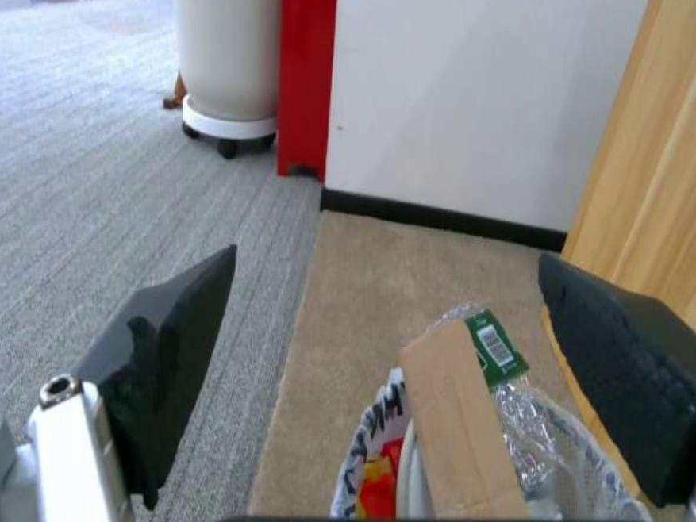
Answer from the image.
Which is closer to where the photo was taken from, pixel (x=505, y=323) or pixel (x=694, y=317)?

pixel (x=694, y=317)

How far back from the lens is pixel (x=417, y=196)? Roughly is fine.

43 in

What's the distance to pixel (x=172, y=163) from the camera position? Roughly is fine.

49 in

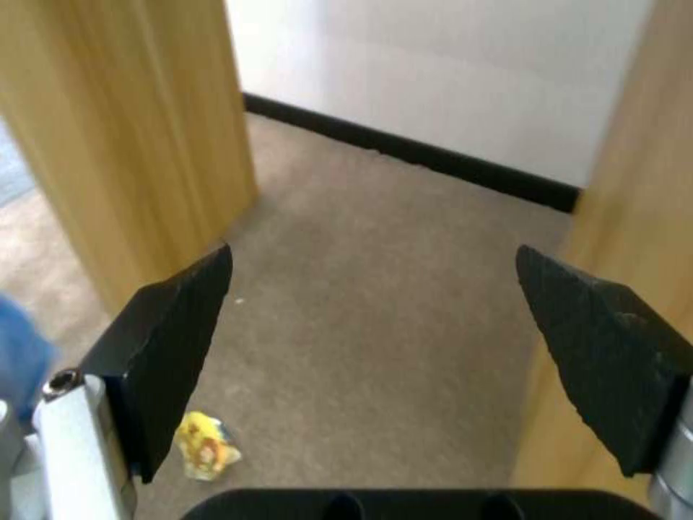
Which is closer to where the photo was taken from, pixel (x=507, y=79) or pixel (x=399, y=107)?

pixel (x=507, y=79)

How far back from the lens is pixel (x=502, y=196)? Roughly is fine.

32 in

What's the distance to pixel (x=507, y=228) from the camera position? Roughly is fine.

30 in

